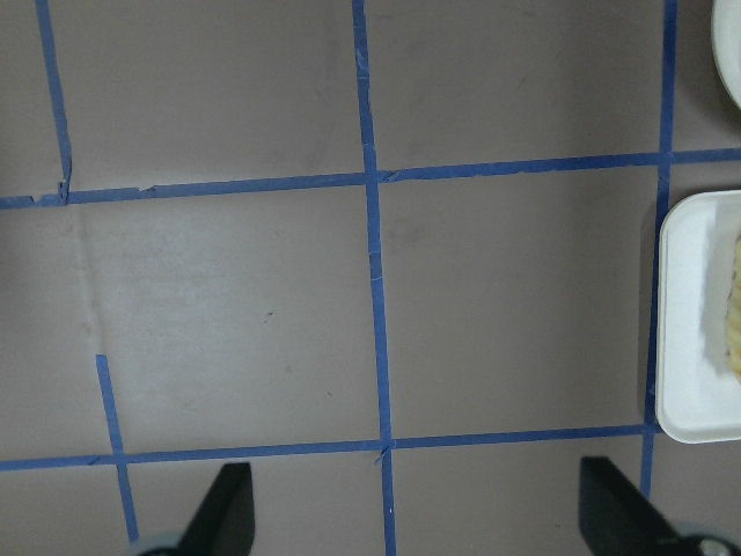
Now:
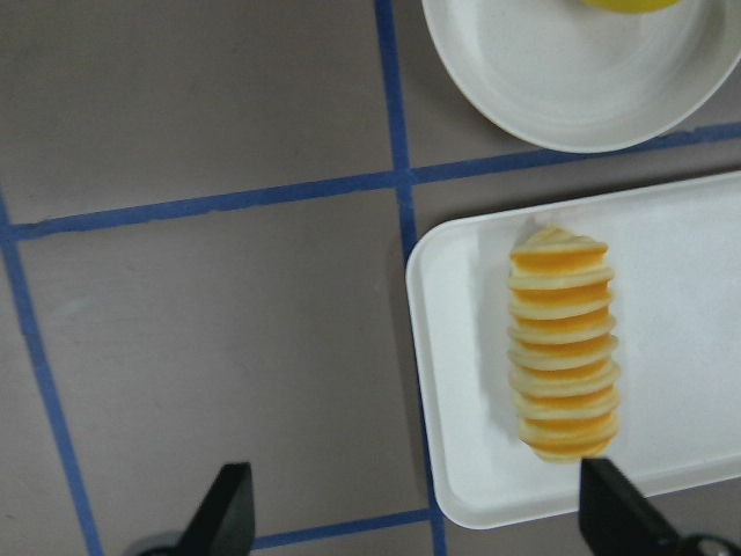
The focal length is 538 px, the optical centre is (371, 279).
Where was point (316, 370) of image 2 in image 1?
[575, 301]
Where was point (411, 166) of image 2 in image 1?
[672, 150]
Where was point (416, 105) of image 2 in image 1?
[683, 105]
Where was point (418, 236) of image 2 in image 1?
[671, 204]
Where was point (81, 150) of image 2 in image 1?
[437, 120]
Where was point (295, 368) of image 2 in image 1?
[559, 299]
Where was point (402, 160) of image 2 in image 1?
[666, 144]
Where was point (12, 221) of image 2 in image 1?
[378, 168]
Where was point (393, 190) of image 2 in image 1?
[656, 167]
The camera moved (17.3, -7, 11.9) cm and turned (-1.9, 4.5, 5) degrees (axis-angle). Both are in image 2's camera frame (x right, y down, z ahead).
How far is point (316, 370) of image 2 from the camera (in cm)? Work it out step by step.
Match in image 1: (575, 301)
Lens distortion: small
Corrected for the turn = (575, 301) rotated by (1.9, -4.5, -5) degrees = (528, 267)
Shift in x = 528 − 316 = 212 px
Pixels from centre = 528 − 371 = 157 px
Depth = (focal length × move right − pixels from centre × move ahead) / shift = (538 × 17.3 − 157 × 11.9) / 212 = (9307.4 − 1868.3) / 212 = 7439.1 / 212 = 35.1 cm
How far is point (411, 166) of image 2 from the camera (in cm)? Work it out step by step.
Match in image 1: (672, 150)
Lens distortion: small
Corrected for the turn = (672, 150) rotated by (1.9, -4.5, -5) degrees = (609, 113)
Shift in x = 609 − 411 = 198 px
Pixels from centre = 609 − 371 = 238 px
Depth = (focal length × move right − pixels from centre × move ahead) / shift = (538 × 17.3 − 238 × 11.9) / 198 = (9307.4 − 2832.2) / 198 = 6475.2 / 198 = 32.7 cm
